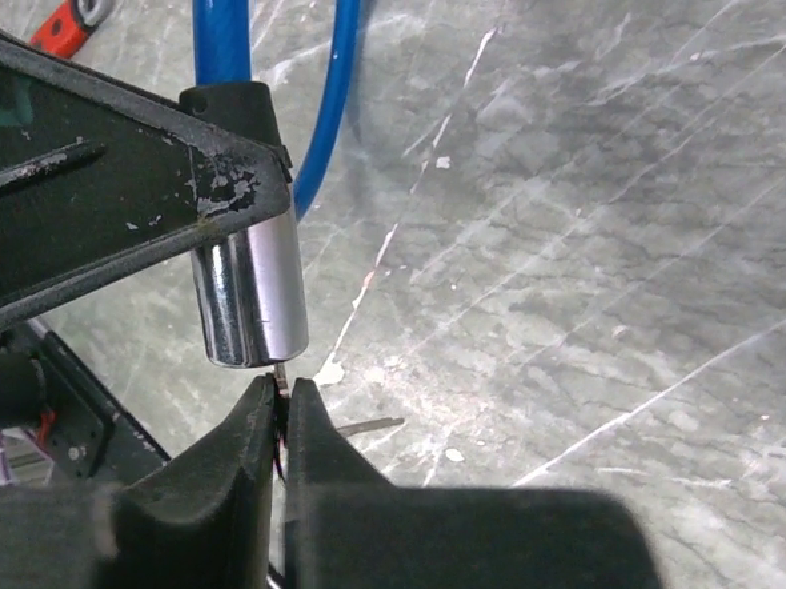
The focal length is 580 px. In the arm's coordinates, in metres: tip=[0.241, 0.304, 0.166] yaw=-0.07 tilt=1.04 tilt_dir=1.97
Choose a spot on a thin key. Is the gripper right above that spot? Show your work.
Thin key: at (280, 384)
Spot straight below the gripper: (495, 358)
Error right in the picture ≈ 0.008 m, ignoring height (the point only appears left of the landing spot because of the viewpoint)
Error up in the picture ≈ 0.003 m
Picture right, in the arm's axes = (cos(yaw), sin(yaw)) = (cos(-0.07), sin(-0.07)) = (0.998, -0.070)
Picture up, in the arm's axes = (-sin(yaw), cos(yaw)) = (0.070, 0.998)
Move = error right × picture right + error up × picture up = 0.008 × (0.998, -0.070) + 0.003 × (0.070, 0.998) = (0.008, 0.002) m
Goal = tip + move = (0.241, 0.304) + (0.008, 0.002) = (0.249, 0.306) m
Length of the move = √(0.008² + 0.002²) = 0.008 m
Lined up (within 0.02 m)? 0.008 < 0.02, so yes
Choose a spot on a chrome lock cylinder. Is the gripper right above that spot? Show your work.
Chrome lock cylinder: at (249, 300)
Spot straight below the gripper: (495, 358)
Error right in the picture ≈ 0.011 m, ignoring height (the point only appears left of the landing spot because of the viewpoint)
Error up in the picture ≈ 0.022 m
Picture right, in the arm's axes = (cos(yaw), sin(yaw)) = (cos(-0.07), sin(-0.07)) = (0.998, -0.070)
Picture up, in the arm's axes = (-sin(yaw), cos(yaw)) = (0.070, 0.998)
Move = error right × picture right + error up × picture up = 0.011 × (0.998, -0.070) + 0.022 × (0.070, 0.998) = (0.013, 0.021) m
Goal = tip + move = (0.241, 0.304) + (0.013, 0.021) = (0.254, 0.325) m
Length of the move = √(0.013² + 0.021²) = 0.025 m
Lined up (within 0.02 m)? 0.025 ≥ 0.02, so no
